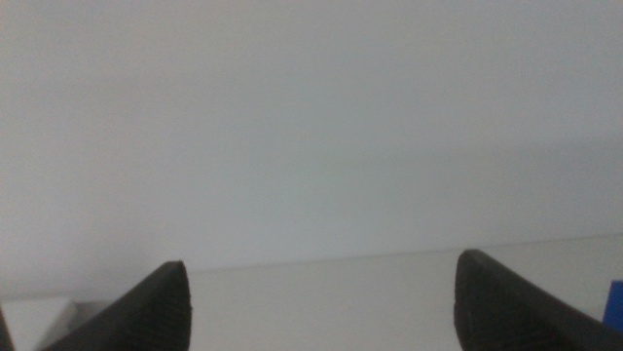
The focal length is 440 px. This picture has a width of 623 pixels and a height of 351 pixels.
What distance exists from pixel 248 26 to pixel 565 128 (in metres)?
0.468

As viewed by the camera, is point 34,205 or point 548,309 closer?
point 548,309

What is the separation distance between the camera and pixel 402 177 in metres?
0.654

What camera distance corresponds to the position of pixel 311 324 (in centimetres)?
57.4

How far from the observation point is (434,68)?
59.9cm

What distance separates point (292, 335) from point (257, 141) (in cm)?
26.3

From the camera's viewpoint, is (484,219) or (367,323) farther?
(484,219)

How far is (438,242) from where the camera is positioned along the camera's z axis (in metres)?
0.698

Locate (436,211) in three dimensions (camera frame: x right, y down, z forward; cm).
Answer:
(19.2, 5.4, 67.7)

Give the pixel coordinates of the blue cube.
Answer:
(615, 302)

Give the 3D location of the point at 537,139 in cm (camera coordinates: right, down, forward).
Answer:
(32.9, -5.2, 64.3)

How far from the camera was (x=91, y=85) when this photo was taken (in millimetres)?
582

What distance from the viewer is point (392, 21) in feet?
1.884

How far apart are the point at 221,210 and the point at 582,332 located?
60.9cm

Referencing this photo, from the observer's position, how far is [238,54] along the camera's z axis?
578 mm

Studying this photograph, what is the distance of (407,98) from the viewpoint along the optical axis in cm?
61.1

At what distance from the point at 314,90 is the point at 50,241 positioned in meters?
0.453

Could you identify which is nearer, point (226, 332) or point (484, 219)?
point (226, 332)
